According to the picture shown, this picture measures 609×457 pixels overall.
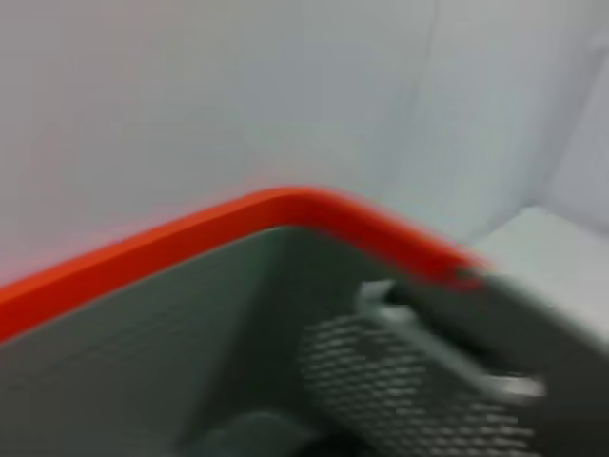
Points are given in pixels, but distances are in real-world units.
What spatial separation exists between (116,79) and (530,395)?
0.262 m

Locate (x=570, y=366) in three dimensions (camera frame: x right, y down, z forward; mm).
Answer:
(134, 66, 288)

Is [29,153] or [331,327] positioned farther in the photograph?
[331,327]

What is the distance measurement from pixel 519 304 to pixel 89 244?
0.718 feet

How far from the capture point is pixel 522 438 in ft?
1.064

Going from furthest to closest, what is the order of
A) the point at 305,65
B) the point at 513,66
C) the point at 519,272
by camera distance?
1. the point at 519,272
2. the point at 513,66
3. the point at 305,65

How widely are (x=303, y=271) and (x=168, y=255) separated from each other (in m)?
0.100

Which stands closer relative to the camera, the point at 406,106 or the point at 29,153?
the point at 29,153

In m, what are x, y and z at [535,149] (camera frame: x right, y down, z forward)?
(0.285, -0.100, 0.705)

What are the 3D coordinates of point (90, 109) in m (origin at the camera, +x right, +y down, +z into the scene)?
(-0.091, -0.054, 0.256)

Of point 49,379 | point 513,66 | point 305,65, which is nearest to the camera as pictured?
point 49,379

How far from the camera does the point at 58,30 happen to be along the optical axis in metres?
0.230

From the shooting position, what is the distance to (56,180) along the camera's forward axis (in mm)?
262

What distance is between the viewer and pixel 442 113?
0.495 metres

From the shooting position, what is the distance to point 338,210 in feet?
1.174

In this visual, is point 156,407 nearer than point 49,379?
No

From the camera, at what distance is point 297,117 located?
14.12 inches

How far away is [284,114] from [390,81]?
105 millimetres

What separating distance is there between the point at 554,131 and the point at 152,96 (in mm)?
588

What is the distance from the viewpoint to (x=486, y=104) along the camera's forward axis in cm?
54.9

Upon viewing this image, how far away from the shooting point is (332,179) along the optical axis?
423 millimetres

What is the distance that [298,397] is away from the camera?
43.7cm

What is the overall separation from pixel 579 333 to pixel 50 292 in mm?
250
